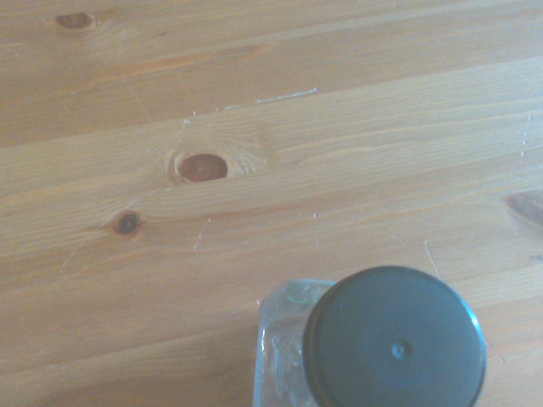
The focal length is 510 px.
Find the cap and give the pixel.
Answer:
[394, 347]

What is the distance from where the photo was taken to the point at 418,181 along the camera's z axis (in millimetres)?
331

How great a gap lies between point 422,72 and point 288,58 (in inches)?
3.64

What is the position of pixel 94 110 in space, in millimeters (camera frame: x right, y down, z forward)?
(-115, -65, 340)

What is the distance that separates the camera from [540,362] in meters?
0.300

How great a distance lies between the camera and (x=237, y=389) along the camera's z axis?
29.3 cm

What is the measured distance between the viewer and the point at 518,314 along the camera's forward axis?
0.308 m

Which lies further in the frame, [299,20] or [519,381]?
[299,20]

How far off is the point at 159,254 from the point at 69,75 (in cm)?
13.9

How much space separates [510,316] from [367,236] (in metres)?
0.095

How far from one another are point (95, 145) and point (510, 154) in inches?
10.63

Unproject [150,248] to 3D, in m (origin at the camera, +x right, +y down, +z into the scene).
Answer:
(-0.073, 0.024, 0.315)

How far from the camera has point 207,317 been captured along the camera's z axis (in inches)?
11.97

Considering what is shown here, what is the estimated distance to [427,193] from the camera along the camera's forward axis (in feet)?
1.080

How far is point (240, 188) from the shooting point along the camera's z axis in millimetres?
328

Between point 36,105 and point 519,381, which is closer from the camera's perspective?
point 519,381

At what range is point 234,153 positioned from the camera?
0.335m
